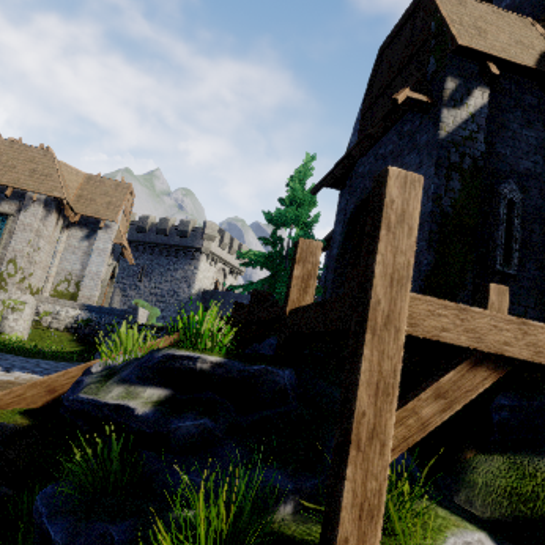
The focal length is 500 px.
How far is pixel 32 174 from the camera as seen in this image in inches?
1125

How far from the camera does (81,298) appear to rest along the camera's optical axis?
30687 mm

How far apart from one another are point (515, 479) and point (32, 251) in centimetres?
2743

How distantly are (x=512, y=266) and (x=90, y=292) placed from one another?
86.6ft

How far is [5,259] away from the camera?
27335 millimetres

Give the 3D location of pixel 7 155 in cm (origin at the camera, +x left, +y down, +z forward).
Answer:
(1529, -690, 2899)

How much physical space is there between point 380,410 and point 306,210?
776 inches

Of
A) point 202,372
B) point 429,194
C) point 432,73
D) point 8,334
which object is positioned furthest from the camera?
point 8,334

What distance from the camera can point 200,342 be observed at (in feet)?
20.9

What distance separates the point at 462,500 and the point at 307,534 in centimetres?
221

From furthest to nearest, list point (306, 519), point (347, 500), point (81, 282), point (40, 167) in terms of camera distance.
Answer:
point (81, 282), point (40, 167), point (306, 519), point (347, 500)

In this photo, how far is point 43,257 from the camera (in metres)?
28.8

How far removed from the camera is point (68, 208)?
29.5 meters

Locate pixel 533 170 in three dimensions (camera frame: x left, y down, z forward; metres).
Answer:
(-5.34, -2.11, 10.02)

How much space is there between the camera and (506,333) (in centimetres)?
421

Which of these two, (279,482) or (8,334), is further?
(8,334)

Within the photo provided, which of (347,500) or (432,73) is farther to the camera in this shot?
(432,73)

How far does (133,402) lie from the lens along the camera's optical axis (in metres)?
6.01

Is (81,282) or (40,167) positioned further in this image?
(81,282)

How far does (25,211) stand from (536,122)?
25.9 meters

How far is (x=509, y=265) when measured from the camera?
9.49m

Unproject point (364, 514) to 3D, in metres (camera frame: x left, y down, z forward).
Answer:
(-0.66, 1.71, 3.77)

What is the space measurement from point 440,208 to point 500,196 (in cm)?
146
